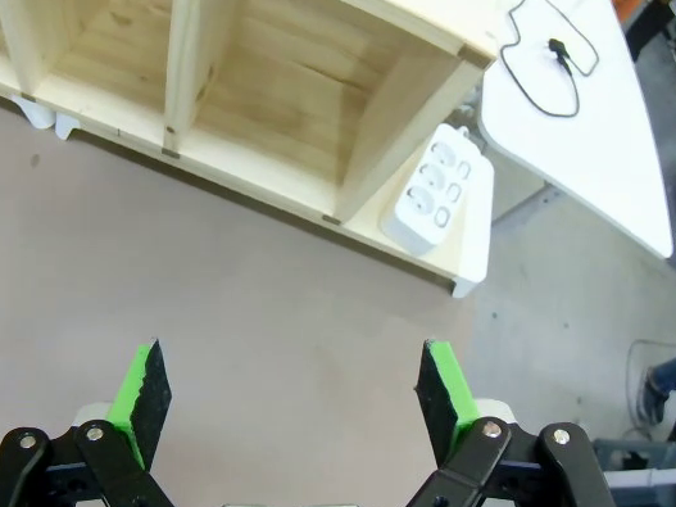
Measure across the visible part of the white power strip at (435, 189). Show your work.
True size ~ 7.0 cm
Opposite edges: (410, 174), (459, 205)
Size in pixels = sqrt((459 - 410)**2 + (205 - 174)**2) = 58 px
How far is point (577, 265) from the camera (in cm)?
189.1
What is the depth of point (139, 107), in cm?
49.3
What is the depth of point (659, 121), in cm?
277.6
